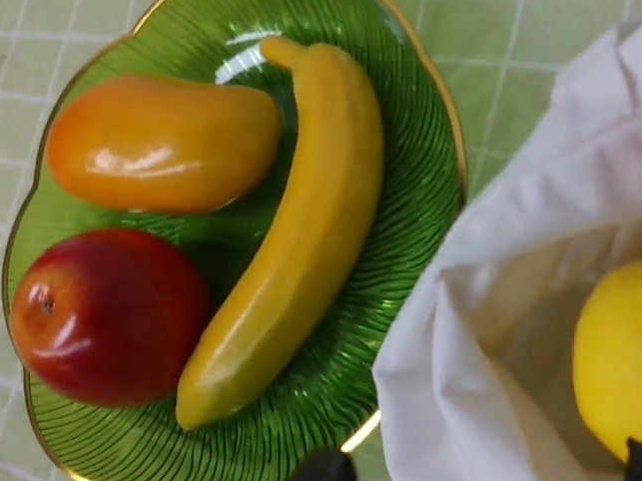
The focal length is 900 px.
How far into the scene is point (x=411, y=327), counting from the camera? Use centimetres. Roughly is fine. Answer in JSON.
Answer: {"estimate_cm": 27}
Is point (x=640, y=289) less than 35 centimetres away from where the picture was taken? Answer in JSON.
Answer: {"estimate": true}
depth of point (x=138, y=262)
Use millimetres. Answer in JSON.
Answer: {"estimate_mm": 406}
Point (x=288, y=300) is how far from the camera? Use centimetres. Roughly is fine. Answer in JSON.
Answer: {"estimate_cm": 37}
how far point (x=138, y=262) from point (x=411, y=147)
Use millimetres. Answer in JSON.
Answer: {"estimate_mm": 128}
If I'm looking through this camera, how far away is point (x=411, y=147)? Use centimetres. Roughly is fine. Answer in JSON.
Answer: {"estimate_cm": 39}
